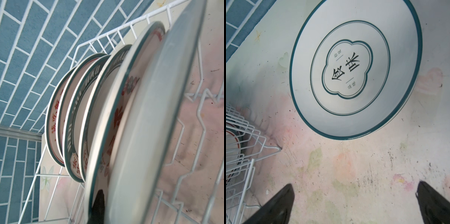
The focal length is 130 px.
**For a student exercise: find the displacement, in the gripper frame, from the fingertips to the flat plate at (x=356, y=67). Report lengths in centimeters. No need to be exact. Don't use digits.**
right by one centimetre / up by six centimetres / forward by fourteen centimetres

